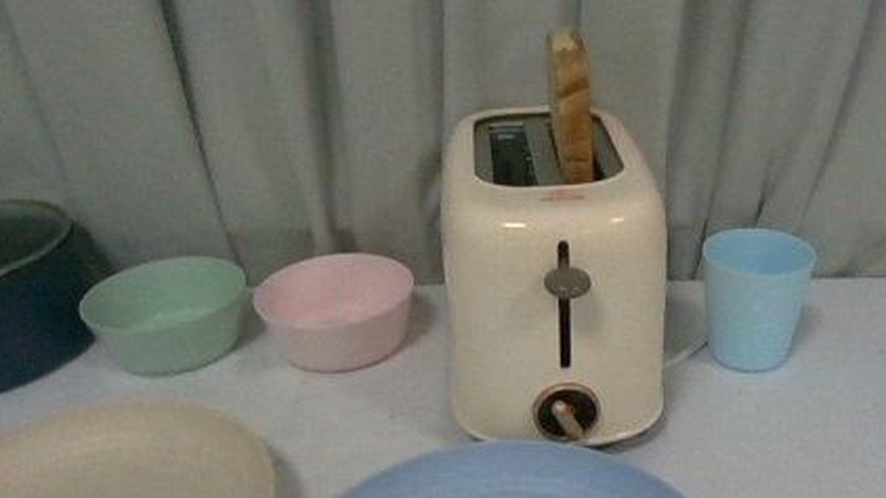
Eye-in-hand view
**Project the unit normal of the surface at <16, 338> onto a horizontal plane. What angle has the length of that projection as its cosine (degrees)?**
4 deg

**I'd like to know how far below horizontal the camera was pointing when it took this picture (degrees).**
24 deg

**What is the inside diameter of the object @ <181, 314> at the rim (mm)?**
110 millimetres

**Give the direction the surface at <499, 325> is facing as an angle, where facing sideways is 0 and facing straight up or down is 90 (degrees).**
1 deg

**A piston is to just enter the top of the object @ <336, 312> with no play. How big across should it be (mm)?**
107 millimetres

